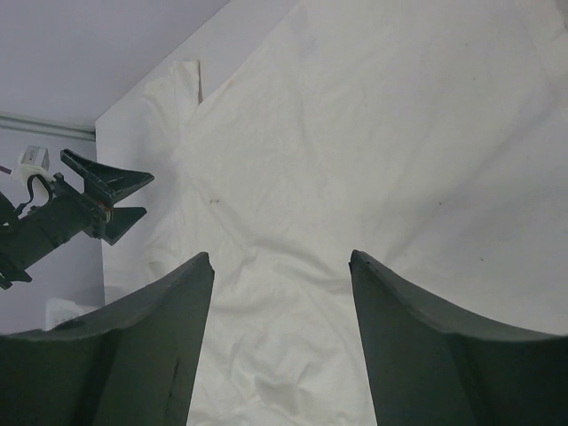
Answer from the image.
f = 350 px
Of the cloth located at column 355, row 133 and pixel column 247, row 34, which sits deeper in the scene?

pixel column 247, row 34

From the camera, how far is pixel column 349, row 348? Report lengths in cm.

36.0

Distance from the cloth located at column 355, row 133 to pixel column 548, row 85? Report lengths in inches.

6.3

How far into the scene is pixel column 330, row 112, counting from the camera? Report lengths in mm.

378

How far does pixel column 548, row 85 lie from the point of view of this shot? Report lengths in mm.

250

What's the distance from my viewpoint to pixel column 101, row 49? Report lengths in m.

0.577

